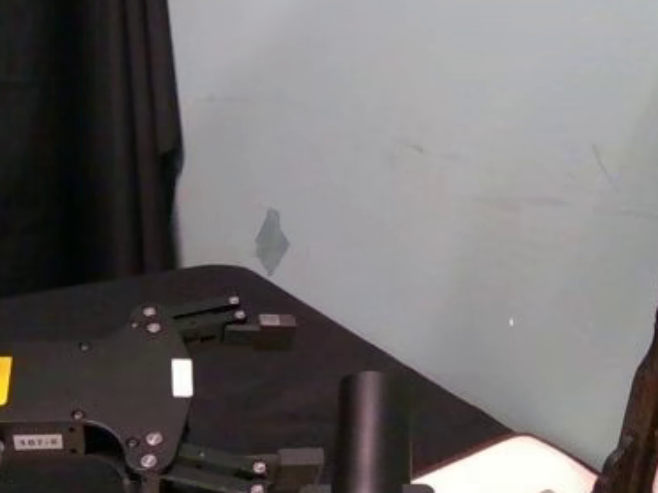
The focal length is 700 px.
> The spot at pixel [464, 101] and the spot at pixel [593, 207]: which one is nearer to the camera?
spot at pixel [593, 207]
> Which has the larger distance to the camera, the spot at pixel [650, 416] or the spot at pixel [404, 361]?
spot at pixel [404, 361]
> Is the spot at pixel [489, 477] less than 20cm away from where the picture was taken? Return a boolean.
false
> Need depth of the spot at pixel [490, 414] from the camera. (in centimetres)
51.9
